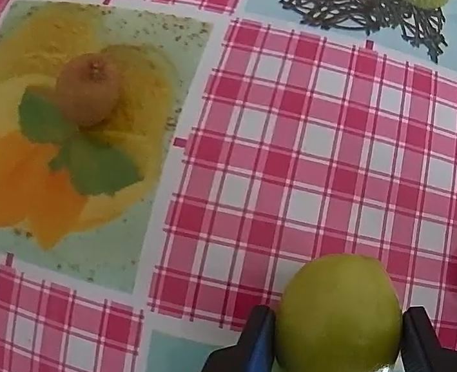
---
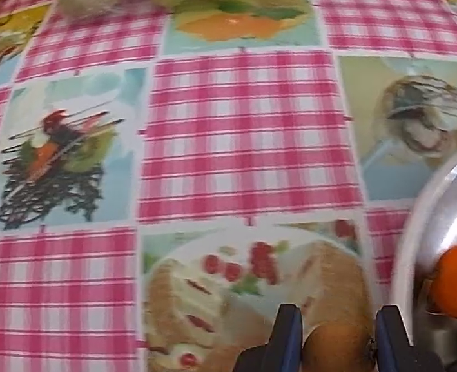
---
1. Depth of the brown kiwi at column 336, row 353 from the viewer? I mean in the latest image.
About 11.0 cm
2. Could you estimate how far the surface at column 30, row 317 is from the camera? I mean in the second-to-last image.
About 13.2 cm
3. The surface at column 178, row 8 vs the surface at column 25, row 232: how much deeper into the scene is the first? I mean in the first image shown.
About 2.2 cm
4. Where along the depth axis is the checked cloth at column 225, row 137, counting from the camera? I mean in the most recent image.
About 24.0 cm
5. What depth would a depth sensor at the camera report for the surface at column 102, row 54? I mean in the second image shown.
About 28.6 cm
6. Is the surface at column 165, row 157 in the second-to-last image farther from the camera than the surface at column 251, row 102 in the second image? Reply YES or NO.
NO
